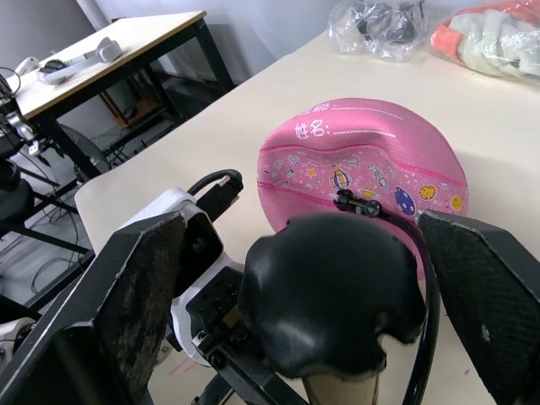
Question: Give me the range from the camera to the surface at column 262, row 325.
Answer: Around 7 centimetres

Question: Quick one: depth of the surface at column 39, row 119?
Answer: Around 116 centimetres

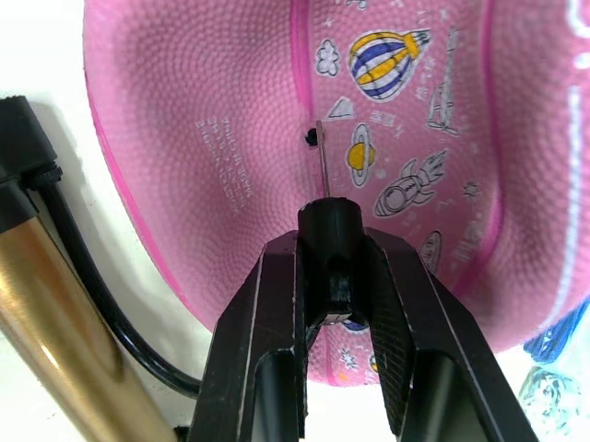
Question: Give me the range from the camera to the surface at column 494, row 75.
Answer: Around 7 centimetres

Question: Quick one: depth of the surface at column 415, row 287?
Answer: Around 7 centimetres

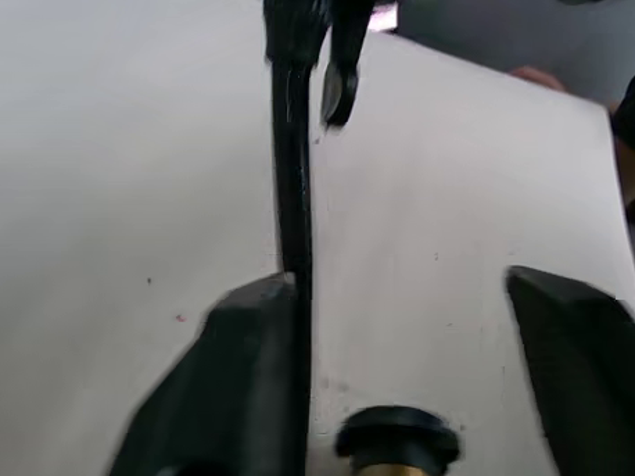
Question: Give me the range from the camera to the surface at column 255, row 328.
Answer: Around 7 centimetres

Question: Quick one: depth of the hose at column 293, row 163?
Answer: Around 10 centimetres

